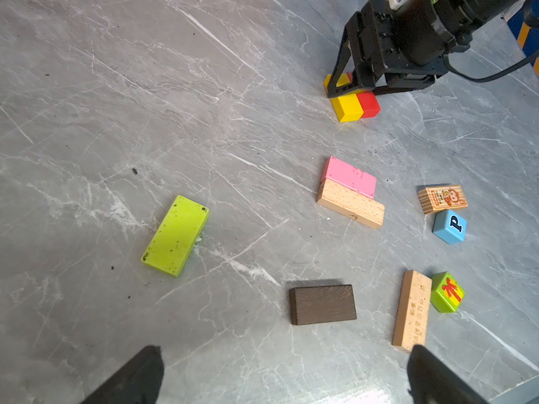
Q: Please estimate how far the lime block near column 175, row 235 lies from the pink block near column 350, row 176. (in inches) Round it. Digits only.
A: 7
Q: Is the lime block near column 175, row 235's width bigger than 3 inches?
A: No.
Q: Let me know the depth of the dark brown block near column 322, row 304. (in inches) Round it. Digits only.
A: 9
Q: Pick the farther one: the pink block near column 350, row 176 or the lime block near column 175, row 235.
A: pink block
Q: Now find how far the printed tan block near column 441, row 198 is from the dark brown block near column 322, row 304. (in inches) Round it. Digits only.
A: 8
